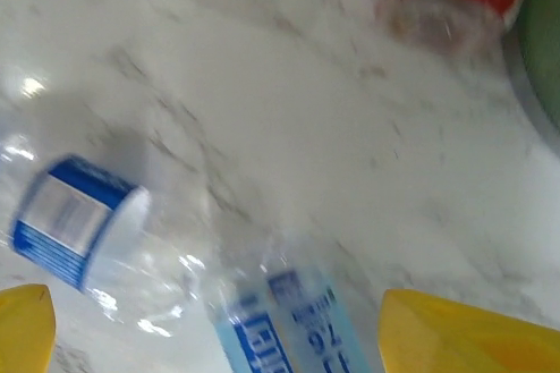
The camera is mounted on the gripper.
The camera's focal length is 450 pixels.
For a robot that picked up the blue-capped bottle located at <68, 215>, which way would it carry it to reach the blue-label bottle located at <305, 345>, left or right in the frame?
right
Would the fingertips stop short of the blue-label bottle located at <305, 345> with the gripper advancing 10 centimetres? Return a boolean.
false
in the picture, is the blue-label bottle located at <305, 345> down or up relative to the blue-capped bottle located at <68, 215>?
down
